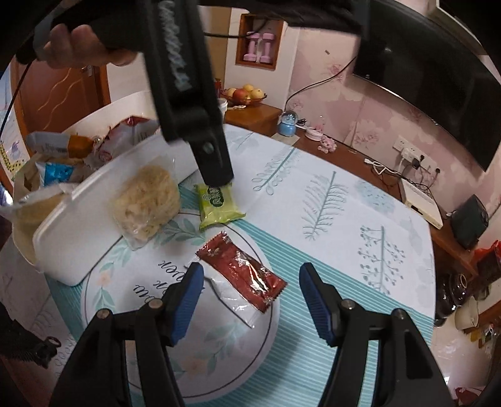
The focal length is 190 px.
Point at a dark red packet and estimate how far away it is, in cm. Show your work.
Pixel: (253, 280)
Endpoints: (207, 242), (275, 298)
Size in pixels = √((275 − 207)² + (298 − 242)²) = 88 px
Real size ≈ 8.1 cm
Depth = focal length × real size / size in pixels = 190 × 8.1 / 88 = 17.5 cm
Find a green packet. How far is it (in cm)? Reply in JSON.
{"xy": [218, 208], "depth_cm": 20.3}
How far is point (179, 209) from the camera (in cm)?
20.8
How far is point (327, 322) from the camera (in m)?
0.067
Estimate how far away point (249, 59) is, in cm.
92.1
